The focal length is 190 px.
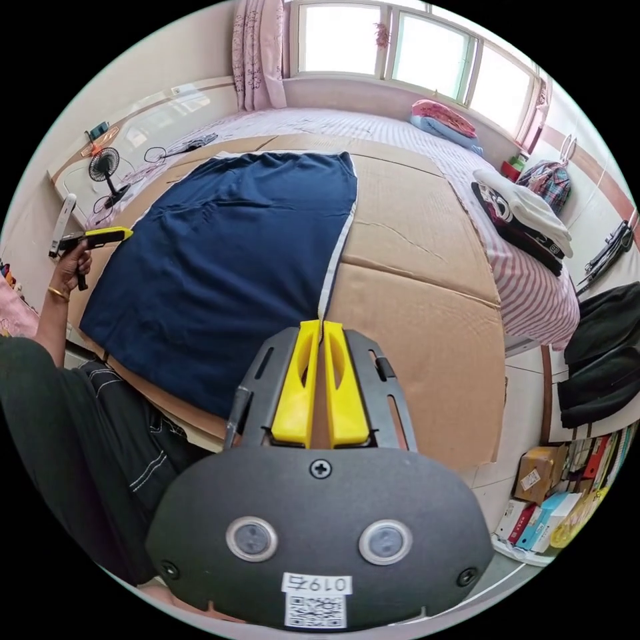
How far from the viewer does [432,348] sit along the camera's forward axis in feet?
0.691

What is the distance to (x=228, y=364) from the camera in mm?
196

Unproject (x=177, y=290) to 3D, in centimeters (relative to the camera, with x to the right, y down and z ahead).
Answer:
(-21.9, -5.4, 22.9)

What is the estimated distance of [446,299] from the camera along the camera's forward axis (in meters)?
0.236

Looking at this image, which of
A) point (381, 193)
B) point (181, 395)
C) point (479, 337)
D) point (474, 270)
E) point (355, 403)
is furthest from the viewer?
point (381, 193)

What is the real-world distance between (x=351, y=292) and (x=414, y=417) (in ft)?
0.554

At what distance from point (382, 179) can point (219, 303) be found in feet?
1.509

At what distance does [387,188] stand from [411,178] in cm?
13.7

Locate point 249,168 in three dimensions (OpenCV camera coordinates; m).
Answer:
(-0.190, -0.410, 0.364)

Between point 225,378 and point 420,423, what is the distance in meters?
0.227

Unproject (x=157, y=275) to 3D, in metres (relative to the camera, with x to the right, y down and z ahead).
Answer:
(-0.284, -0.088, 0.239)

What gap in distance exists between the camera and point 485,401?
18.7cm

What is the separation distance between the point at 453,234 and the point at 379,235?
17.6 centimetres

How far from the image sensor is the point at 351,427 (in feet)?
0.201

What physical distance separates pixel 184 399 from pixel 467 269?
465mm

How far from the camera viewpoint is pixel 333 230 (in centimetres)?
26.7

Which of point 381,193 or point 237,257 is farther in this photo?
point 381,193

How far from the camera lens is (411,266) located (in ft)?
0.833

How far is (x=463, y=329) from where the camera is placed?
22.1 centimetres

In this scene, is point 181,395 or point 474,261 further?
point 474,261

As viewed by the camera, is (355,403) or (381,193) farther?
(381,193)

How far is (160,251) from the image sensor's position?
0.259m

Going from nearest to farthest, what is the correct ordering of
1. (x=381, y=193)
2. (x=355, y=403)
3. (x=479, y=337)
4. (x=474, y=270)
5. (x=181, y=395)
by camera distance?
(x=355, y=403) < (x=181, y=395) < (x=479, y=337) < (x=474, y=270) < (x=381, y=193)
